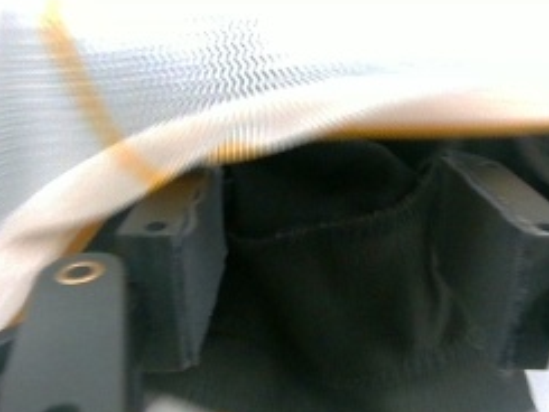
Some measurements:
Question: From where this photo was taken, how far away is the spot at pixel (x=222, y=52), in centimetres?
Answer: ~10.3 centimetres

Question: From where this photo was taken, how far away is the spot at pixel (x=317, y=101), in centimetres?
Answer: ~10.1 centimetres

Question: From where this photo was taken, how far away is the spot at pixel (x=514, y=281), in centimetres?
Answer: ~7.8 centimetres

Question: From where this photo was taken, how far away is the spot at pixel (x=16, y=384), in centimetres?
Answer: ~5.6 centimetres

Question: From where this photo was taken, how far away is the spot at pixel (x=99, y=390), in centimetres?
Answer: ~5.6 centimetres

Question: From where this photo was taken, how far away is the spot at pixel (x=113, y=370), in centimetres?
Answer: ~5.8 centimetres

